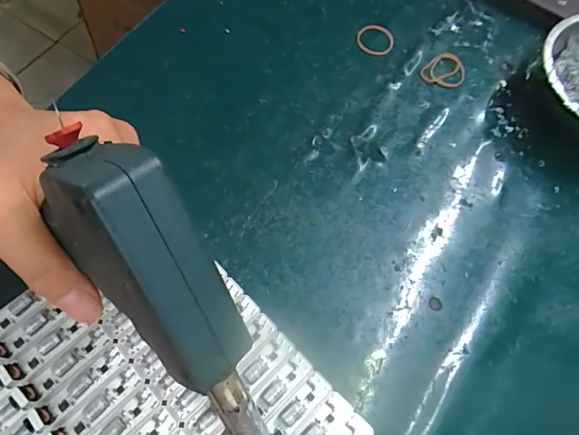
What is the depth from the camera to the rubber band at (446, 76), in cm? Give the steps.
Edges: (419, 72), (465, 72)
True size across the view ≈ 3.7 cm
Size in the image = 465 - 419 = 46 px
Focal length ≈ 430 px
Distance from the camera = focal length · true size / size in the image = 430 · 3.7 / 46 = 34.6 cm
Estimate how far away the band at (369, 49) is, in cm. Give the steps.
Edges: (355, 40), (394, 40)
True size across the view ≈ 3.2 cm
Size in the image = 394 - 355 = 39 px
Distance from the camera = focal length · true size / size in the image = 430 · 3.2 / 39 = 35.3 cm
